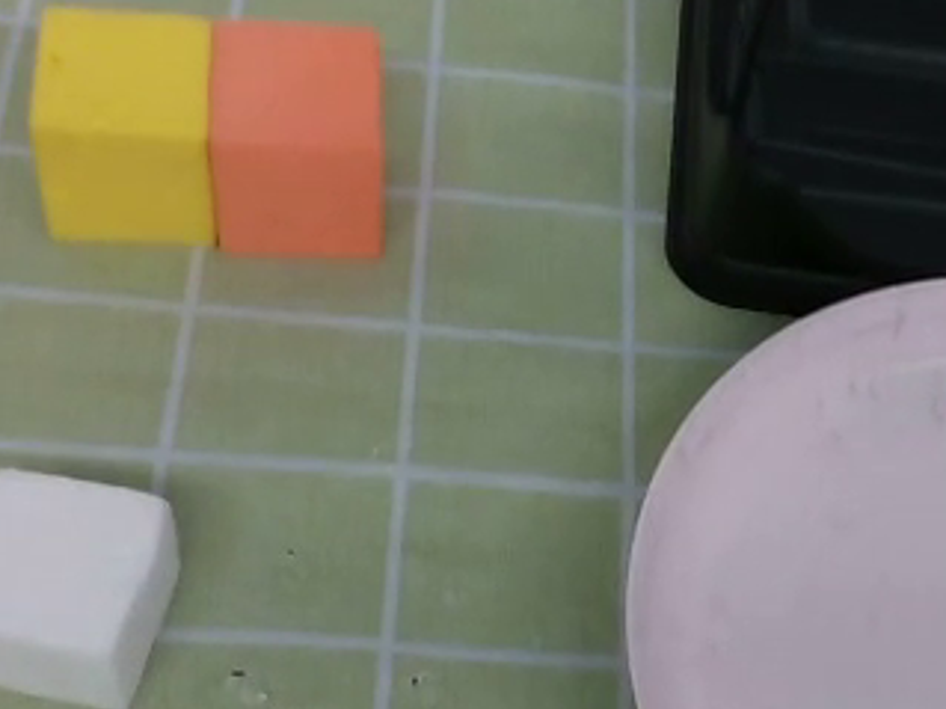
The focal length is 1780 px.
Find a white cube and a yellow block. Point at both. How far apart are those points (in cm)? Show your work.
White cube: at (51, 591), depth ≈ 33.3 cm
Yellow block: at (123, 120), depth ≈ 38.2 cm
Difference in the image plane ≈ 10.0 cm
Depth difference = 38.2 - 33.3 = 4.9 cm
Total distance = sqrt(difference in the image plane^2 + depth difference^2) = sqrt(10.0^2 + 4.9^2) = 11.1 cm
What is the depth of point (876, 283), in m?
0.421
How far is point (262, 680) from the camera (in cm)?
35.9
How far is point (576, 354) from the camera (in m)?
0.414
